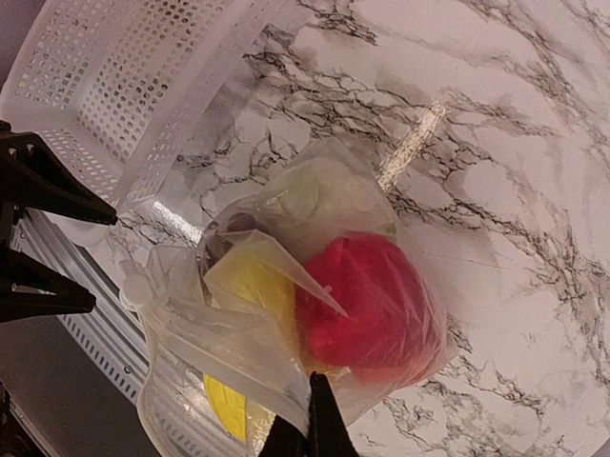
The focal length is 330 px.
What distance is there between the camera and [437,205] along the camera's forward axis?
0.272m

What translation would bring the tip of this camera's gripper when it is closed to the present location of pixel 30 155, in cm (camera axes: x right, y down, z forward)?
(-14.5, -9.0, 4.0)

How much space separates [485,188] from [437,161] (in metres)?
0.051

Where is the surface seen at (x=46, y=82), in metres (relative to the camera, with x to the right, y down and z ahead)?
(-0.312, -0.179, 0.299)

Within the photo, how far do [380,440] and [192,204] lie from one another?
324 millimetres

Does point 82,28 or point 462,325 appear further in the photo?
point 82,28

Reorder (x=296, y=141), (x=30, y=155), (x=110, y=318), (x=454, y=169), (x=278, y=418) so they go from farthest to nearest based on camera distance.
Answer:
(x=110, y=318), (x=296, y=141), (x=454, y=169), (x=30, y=155), (x=278, y=418)

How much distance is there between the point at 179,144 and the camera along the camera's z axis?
30.3 centimetres

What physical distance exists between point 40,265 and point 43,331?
38.2 centimetres

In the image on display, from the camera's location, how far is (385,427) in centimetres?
29.6

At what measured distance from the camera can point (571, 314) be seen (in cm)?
24.6

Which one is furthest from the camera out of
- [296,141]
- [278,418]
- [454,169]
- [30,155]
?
[296,141]

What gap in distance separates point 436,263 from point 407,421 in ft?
0.566

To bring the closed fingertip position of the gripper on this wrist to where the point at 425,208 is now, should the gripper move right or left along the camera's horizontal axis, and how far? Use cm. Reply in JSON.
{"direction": "right", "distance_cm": 11.2}

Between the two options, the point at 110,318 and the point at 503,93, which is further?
the point at 110,318

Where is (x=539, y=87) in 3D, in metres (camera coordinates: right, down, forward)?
(0.236, -0.135, 0.239)

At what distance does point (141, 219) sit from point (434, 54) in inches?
13.64

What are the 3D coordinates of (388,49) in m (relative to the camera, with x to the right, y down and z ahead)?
(0.085, -0.165, 0.270)

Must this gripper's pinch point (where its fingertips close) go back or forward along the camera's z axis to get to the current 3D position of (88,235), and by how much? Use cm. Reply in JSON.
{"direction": "forward", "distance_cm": 13.6}

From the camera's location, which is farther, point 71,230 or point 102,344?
point 102,344

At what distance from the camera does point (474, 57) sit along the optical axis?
252 millimetres

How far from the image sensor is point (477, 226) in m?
0.265

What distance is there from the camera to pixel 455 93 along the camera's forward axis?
0.260 m

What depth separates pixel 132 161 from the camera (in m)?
0.217

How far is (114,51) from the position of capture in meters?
0.333

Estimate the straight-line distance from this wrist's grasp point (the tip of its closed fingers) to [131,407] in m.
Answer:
0.415

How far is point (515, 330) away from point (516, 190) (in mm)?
135
